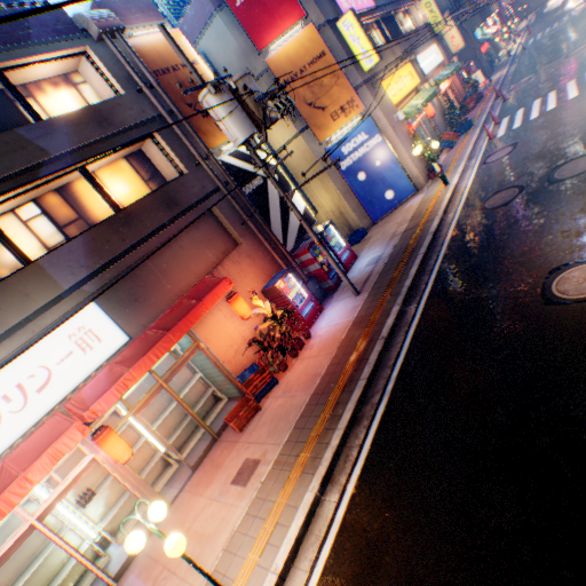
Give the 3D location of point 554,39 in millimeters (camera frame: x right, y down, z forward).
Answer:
(21434, -20811, 29481)

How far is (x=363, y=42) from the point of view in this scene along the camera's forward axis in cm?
1638

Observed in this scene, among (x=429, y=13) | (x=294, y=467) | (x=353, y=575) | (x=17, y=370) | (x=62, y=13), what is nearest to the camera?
(x=353, y=575)

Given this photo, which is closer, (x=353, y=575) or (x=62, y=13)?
(x=353, y=575)

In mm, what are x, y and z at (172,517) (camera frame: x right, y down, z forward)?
(-2957, 5492, 9126)

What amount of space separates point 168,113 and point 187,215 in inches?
137

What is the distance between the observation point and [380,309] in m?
10.9

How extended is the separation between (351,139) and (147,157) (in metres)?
9.42

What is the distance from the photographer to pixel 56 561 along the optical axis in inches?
361

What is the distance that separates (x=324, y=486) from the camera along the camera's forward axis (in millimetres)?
7011

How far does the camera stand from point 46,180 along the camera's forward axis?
31.2 feet

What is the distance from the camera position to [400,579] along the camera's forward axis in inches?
196

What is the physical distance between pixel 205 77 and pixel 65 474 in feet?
45.4

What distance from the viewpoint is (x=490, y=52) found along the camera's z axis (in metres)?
41.9

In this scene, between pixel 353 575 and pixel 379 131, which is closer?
pixel 353 575

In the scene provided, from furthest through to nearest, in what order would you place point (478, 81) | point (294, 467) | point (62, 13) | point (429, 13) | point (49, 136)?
point (478, 81) > point (429, 13) > point (62, 13) > point (49, 136) > point (294, 467)

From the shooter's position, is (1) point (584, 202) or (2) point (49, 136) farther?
(2) point (49, 136)

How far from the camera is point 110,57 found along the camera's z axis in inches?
453

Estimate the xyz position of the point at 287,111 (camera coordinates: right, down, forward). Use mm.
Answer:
(-141, -4973, 9873)

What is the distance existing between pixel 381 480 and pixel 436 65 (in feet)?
92.3

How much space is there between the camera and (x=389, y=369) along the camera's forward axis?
8.69 metres

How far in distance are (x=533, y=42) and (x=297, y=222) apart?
3734cm

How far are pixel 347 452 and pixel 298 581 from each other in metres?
2.27
